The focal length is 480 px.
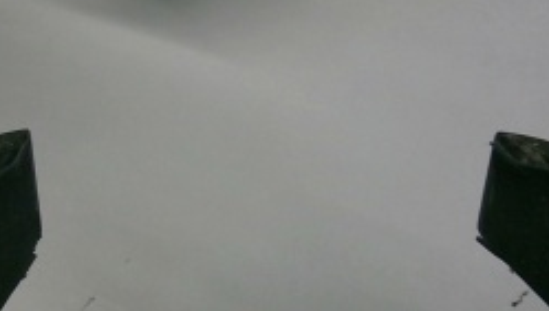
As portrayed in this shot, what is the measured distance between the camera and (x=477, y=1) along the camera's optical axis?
0.954 feet

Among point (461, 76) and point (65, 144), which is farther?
point (461, 76)

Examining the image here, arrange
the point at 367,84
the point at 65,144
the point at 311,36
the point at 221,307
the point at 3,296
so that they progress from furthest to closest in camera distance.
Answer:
the point at 311,36, the point at 367,84, the point at 65,144, the point at 221,307, the point at 3,296

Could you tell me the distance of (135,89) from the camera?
0.228 m

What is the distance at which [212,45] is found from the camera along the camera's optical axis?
25.3 centimetres

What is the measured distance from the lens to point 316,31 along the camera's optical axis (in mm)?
265

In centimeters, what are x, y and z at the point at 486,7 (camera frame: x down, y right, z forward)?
(-8.6, 12.1, 28.7)

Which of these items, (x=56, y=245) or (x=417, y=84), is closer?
(x=56, y=245)

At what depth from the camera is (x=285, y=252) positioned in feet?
0.587

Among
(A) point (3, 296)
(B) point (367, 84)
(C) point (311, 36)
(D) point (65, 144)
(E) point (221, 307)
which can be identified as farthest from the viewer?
(C) point (311, 36)

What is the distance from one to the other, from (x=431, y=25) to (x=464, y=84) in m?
0.049

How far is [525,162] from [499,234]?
15 mm

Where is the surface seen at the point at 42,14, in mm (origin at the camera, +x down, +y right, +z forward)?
(-83, -136, 263)

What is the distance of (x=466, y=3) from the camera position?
0.288 meters

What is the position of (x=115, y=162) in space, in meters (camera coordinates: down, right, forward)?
(0.003, -0.068, 0.199)

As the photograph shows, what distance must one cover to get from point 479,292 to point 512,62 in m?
0.134

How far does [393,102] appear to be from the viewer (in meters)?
0.232

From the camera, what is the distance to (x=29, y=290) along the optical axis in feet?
0.532

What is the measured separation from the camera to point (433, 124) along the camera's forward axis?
0.225 metres

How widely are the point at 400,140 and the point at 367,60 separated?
5.4 centimetres

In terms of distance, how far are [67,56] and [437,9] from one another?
0.210 meters
